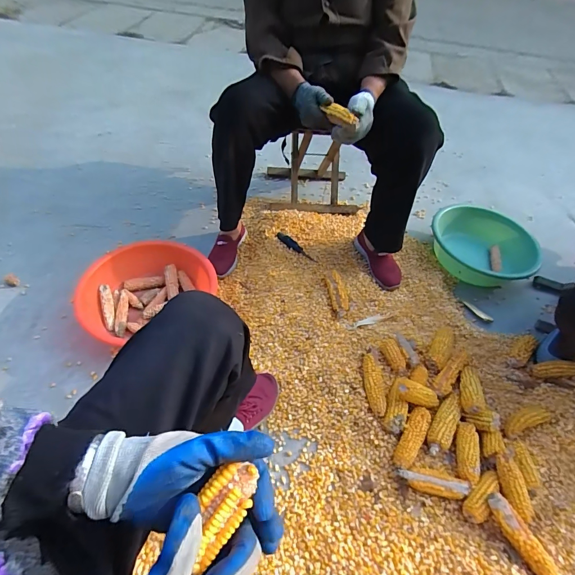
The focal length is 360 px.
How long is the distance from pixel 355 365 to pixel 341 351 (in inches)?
2.01

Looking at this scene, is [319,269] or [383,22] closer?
[383,22]

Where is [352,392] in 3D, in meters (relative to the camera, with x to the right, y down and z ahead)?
(0.155, 0.251, 0.853)

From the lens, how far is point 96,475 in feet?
0.926

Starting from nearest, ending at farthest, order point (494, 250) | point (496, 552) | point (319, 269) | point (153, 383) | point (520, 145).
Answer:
point (153, 383) < point (496, 552) < point (319, 269) < point (494, 250) < point (520, 145)

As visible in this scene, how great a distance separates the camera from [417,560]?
0.674 m

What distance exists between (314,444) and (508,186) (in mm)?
1404

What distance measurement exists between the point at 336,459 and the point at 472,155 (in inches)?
60.39

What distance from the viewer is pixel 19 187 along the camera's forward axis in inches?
54.08

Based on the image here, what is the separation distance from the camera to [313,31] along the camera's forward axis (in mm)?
928

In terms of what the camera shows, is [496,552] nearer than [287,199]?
Yes

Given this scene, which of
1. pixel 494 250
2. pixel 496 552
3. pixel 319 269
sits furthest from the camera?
pixel 494 250

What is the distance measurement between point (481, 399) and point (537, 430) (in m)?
0.155

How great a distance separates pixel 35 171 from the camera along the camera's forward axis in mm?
1407

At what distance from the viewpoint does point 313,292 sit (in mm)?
1042

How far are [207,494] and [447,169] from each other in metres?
1.712

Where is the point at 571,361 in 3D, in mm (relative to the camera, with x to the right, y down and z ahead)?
(735, 192, 926)

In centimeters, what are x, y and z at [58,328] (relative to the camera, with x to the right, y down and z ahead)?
(-59.6, 10.6, 93.1)

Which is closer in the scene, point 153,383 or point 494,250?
point 153,383

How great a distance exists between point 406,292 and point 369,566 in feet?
2.308

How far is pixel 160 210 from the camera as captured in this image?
4.282 ft

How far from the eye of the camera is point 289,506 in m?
0.721

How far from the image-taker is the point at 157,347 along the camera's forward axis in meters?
0.405
